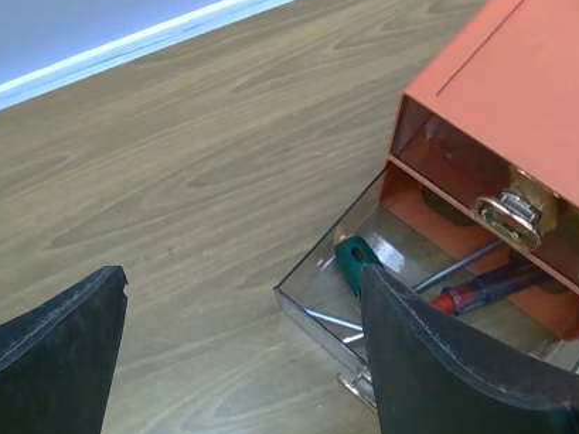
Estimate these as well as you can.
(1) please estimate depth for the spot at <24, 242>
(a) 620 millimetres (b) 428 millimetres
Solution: b
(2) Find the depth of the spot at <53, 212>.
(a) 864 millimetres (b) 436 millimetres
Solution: b
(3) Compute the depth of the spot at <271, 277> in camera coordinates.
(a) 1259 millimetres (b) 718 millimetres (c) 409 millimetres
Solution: c
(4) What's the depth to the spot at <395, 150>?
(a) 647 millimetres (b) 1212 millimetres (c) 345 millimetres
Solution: c
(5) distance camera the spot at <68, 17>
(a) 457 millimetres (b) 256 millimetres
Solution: a
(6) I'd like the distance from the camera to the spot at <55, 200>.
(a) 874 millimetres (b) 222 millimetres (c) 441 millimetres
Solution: c
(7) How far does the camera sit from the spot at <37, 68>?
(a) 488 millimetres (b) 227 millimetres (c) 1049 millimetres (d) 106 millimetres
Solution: a
